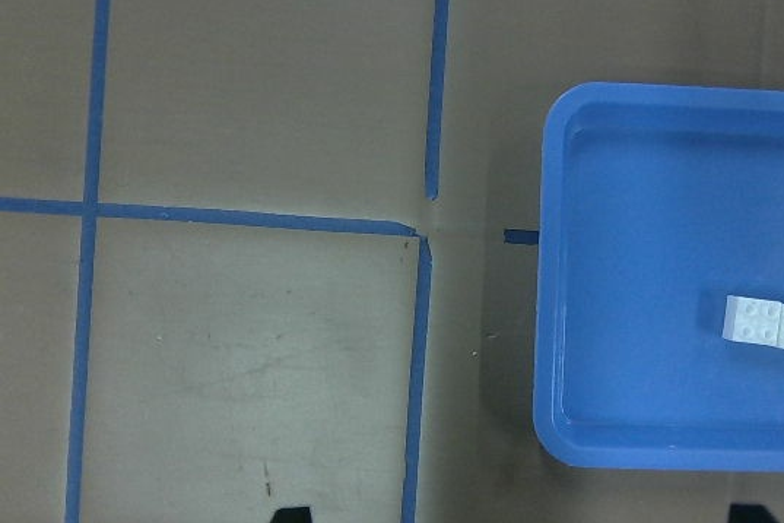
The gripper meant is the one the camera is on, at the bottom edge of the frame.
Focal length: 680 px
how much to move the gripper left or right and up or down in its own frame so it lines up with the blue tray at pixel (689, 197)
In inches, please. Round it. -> 6in to the right, 3in up
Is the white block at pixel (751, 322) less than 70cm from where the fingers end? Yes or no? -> Yes
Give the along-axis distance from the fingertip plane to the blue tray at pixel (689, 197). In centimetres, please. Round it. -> 36cm
